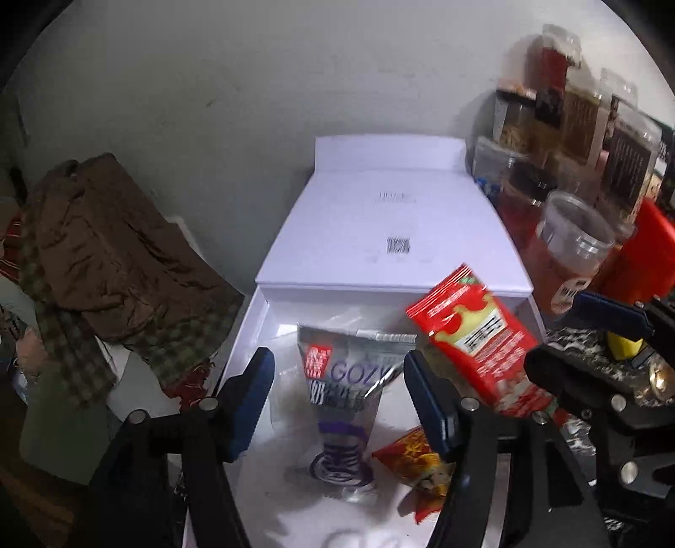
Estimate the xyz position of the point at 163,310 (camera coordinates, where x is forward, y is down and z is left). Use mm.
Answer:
(523, 60, 418)

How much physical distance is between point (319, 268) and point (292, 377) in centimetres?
9.0

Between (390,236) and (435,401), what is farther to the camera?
(390,236)

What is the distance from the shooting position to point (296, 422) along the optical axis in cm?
17.5

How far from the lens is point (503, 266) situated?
0.18 meters

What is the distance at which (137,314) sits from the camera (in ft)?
1.51

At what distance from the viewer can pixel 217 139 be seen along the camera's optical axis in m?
0.40

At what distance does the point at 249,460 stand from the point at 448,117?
45.5 cm

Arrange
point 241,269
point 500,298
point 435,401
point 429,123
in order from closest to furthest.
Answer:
point 435,401
point 500,298
point 429,123
point 241,269

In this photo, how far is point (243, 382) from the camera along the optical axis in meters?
0.09

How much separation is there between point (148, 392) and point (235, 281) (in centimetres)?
41.9

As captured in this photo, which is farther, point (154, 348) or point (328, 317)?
point (154, 348)

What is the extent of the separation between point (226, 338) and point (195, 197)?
0.35 m

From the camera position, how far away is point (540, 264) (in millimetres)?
185

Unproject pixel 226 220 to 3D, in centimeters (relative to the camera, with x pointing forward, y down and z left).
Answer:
(56.5, -15.6, 26.3)

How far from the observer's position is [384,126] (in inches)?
12.93

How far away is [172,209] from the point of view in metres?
0.58
